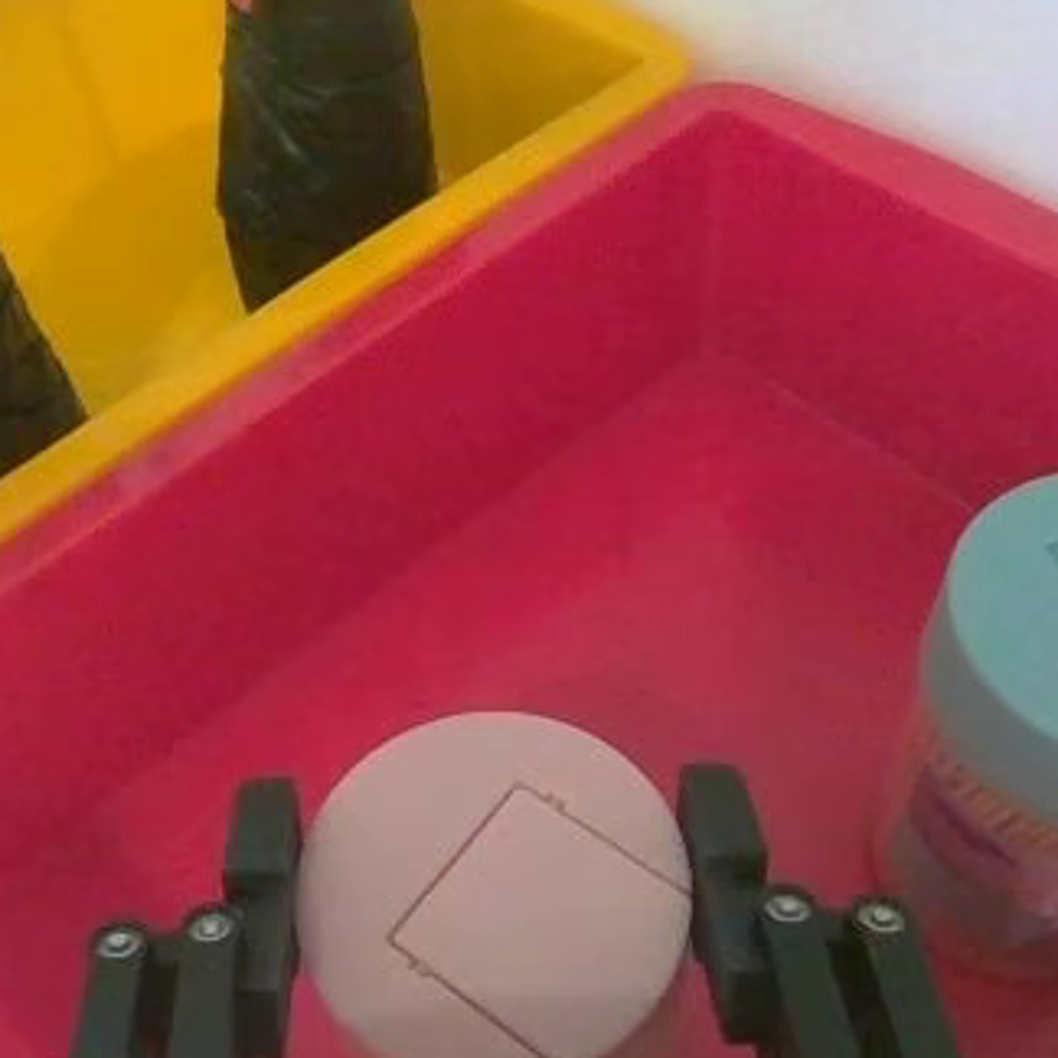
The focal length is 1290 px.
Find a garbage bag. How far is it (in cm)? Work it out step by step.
Position in the image: (328, 142)
Opposite edges: (226, 51), (417, 30)
Apparent size = √((417 − 226)² + (51 − 30)²) = 192 px
Physical size ≈ 4.3 cm
Depth = focal length × physical size / apparent size = 1290 × 4.3 / 192 = 28.9 cm
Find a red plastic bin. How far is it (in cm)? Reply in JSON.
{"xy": [641, 468], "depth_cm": 29.3}
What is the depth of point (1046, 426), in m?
0.25
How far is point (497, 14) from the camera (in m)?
0.31
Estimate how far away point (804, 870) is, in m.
0.23
